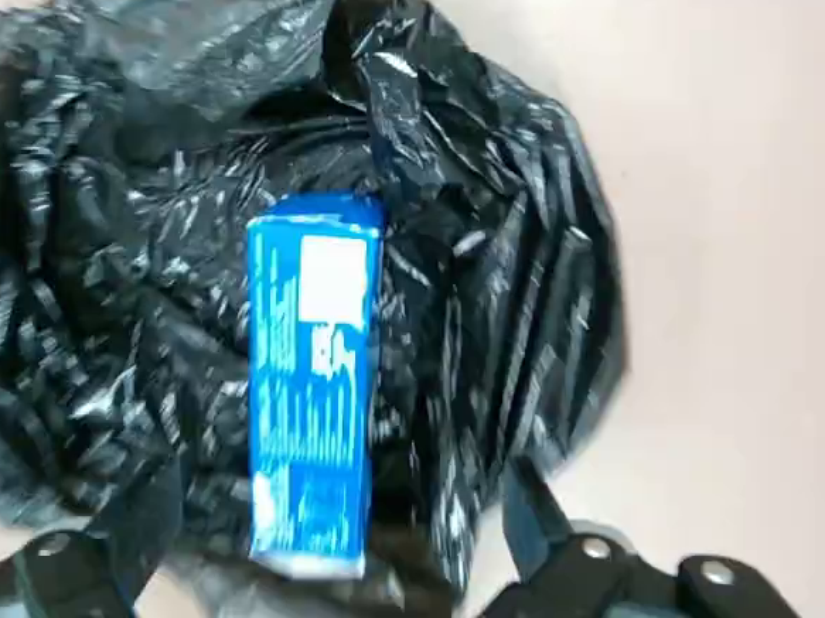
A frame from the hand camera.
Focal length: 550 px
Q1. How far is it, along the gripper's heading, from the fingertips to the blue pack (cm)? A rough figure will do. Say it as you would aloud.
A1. Nine centimetres

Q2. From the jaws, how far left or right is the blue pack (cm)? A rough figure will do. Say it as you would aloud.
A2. Left two centimetres

